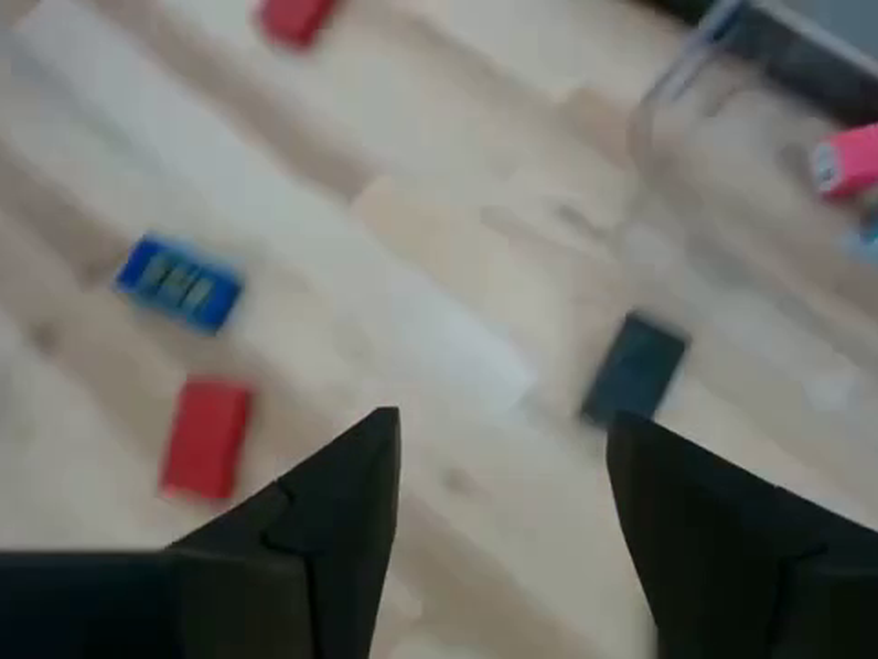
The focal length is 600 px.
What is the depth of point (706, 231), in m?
0.335
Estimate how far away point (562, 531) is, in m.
0.303
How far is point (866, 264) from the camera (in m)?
0.325
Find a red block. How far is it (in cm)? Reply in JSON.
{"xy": [213, 418], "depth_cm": 31.1}
